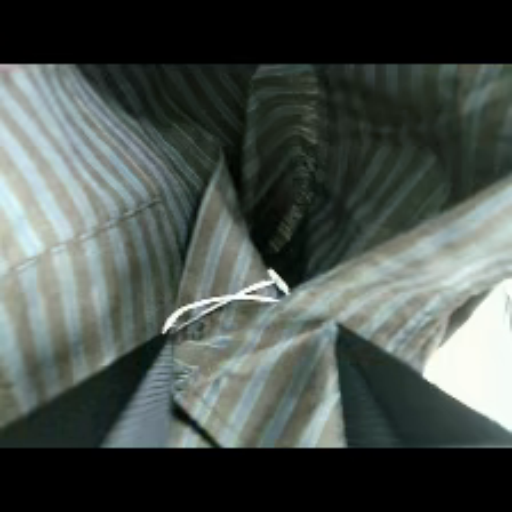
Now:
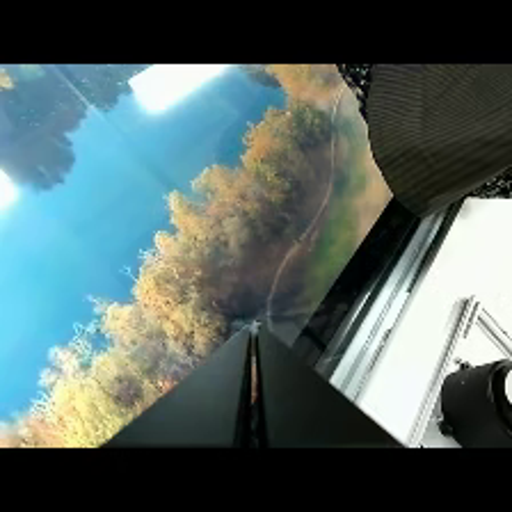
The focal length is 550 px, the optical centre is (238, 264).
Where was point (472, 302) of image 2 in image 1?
out of view
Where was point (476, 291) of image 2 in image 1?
out of view
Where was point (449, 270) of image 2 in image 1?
out of view
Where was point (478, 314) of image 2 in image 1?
out of view
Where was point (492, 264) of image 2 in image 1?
out of view
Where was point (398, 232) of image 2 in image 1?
out of view
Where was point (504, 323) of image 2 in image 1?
out of view
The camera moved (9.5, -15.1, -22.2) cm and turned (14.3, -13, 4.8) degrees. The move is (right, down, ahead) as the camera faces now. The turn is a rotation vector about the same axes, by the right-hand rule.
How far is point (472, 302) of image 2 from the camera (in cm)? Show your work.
Same point in image 1: out of view, so can't triangulate
Estimated depth ≈ 77.1 cm
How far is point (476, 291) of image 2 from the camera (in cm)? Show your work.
Same point in image 1: out of view, so can't triangulate
Estimated depth ≈ 80.3 cm
